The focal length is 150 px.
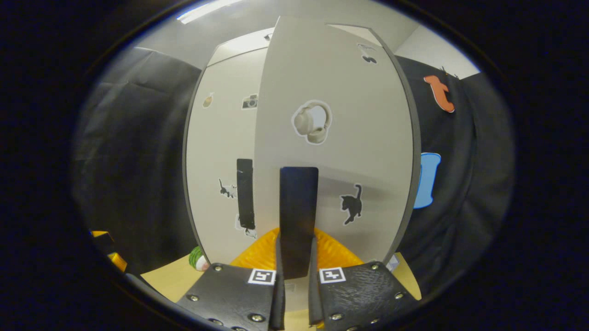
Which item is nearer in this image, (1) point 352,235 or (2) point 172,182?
(1) point 352,235

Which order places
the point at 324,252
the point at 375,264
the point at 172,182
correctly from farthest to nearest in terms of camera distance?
1. the point at 172,182
2. the point at 324,252
3. the point at 375,264

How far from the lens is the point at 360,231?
5.91 inches

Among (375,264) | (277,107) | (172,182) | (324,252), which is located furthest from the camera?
(172,182)

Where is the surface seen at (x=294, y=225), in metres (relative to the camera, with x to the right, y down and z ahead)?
(-0.001, 0.053, 0.114)

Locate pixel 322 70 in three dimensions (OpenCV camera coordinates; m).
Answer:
(0.032, -0.131, 0.133)

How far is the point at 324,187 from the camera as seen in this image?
14.2 centimetres

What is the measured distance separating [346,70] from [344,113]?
73 millimetres

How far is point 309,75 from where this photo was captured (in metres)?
0.13

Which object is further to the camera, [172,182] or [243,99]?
[172,182]

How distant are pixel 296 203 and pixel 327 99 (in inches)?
4.74

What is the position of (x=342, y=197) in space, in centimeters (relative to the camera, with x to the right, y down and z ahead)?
(4.8, 3.3, 14.5)

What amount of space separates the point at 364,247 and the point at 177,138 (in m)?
0.49

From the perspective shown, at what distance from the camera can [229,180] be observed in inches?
6.12

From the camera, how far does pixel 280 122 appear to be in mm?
135

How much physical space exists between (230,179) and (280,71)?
15.0cm

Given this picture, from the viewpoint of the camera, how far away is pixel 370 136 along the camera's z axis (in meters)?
0.14

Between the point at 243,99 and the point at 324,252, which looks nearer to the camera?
the point at 324,252

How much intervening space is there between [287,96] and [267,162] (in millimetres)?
79

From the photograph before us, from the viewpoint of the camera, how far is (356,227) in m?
0.15

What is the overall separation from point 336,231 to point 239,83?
0.749 feet

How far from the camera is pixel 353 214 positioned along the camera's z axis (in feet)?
0.48

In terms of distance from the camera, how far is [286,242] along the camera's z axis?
0.11 m
